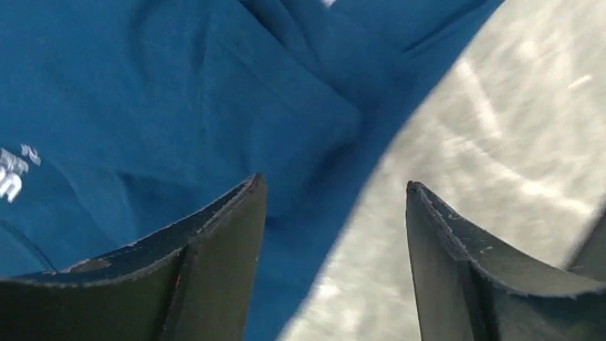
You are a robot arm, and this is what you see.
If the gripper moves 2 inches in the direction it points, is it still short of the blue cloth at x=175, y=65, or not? Yep
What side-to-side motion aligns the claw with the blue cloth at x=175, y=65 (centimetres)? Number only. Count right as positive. -9.7
